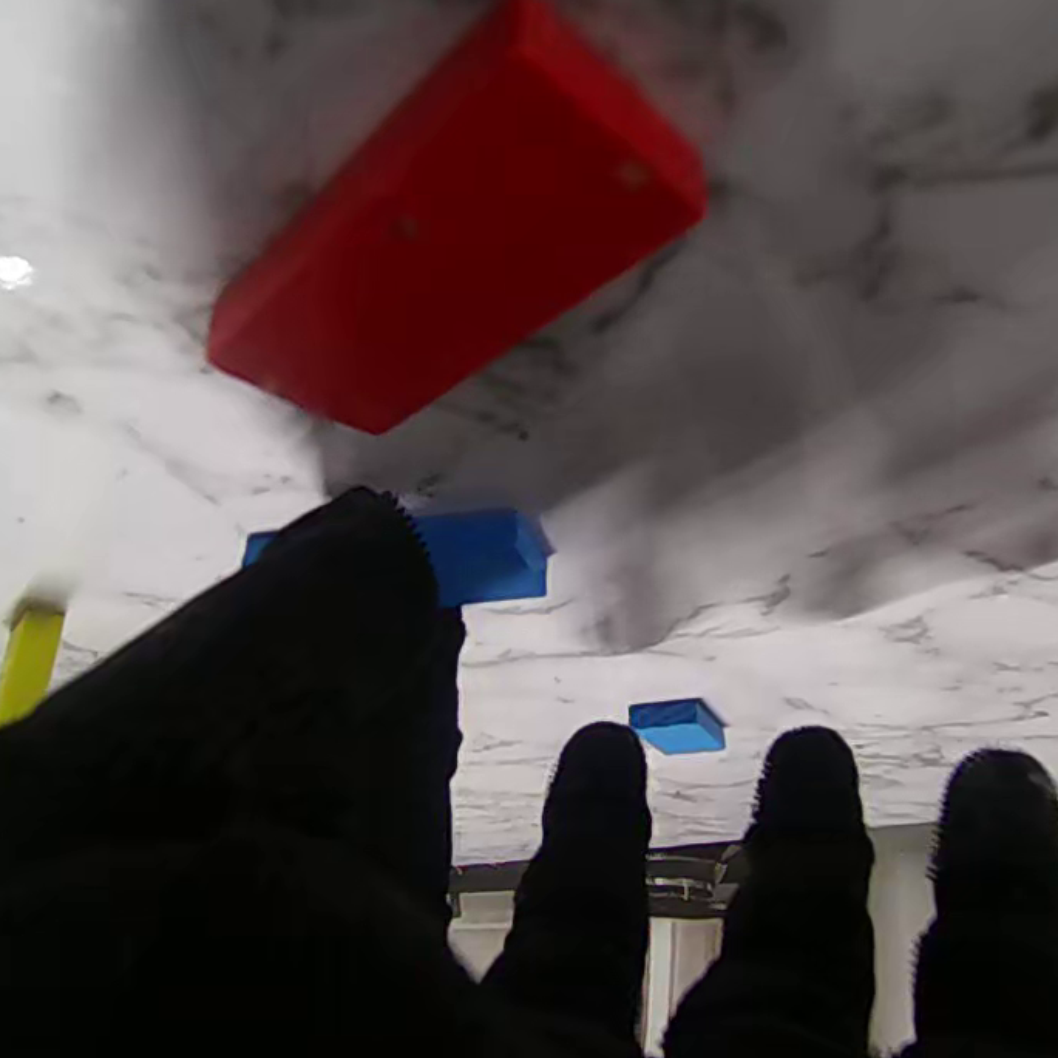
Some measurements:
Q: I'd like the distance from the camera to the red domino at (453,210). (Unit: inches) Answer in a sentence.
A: The distance from the camera to the red domino at (453,210) is 2.4 inches.
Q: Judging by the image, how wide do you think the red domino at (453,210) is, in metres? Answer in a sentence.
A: The width across the red domino at (453,210) works out to 0.020 metres.
